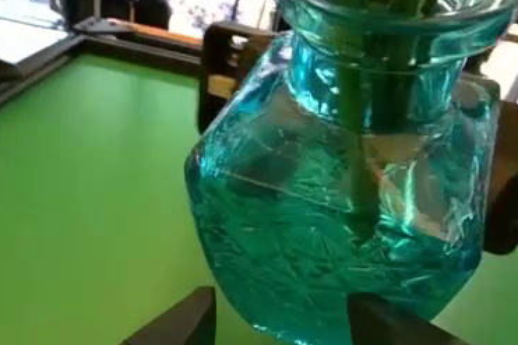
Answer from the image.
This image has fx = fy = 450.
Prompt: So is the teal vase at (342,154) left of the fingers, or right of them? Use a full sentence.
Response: To line up with the teal vase at (342,154), the gripper must shift right.

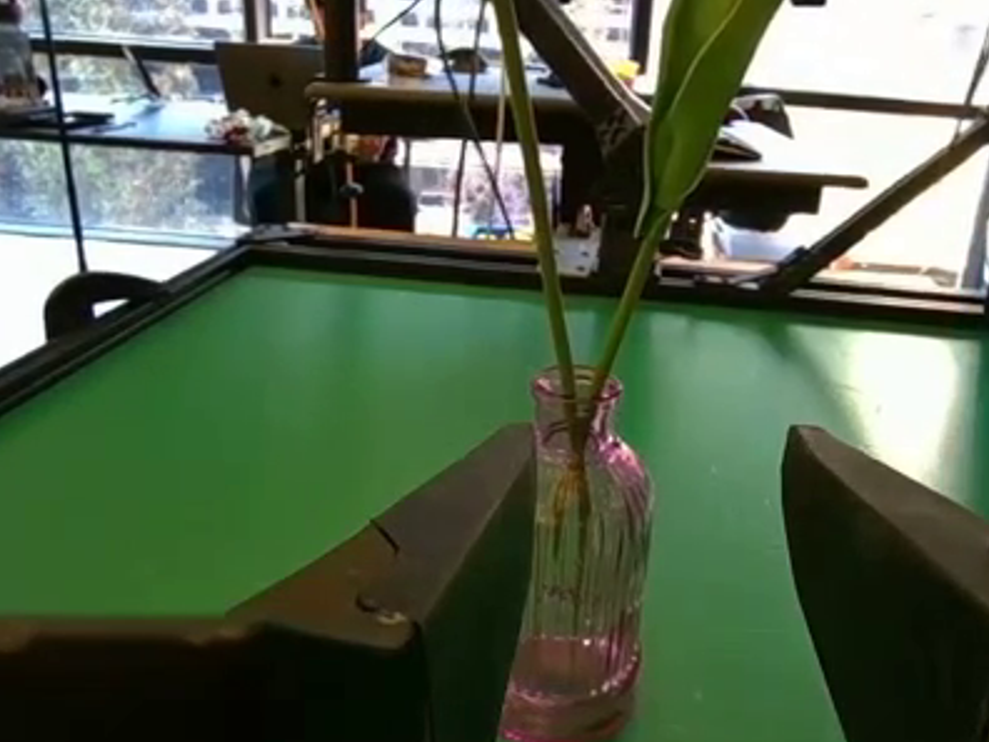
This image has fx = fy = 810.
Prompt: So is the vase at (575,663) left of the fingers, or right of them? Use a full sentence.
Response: To line up with the vase at (575,663), the gripper must shift left.

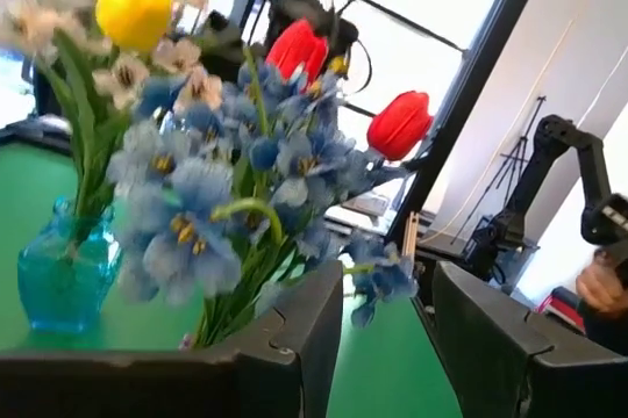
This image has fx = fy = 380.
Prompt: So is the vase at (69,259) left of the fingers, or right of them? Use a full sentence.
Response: To line up with the vase at (69,259), the gripper must shift left.

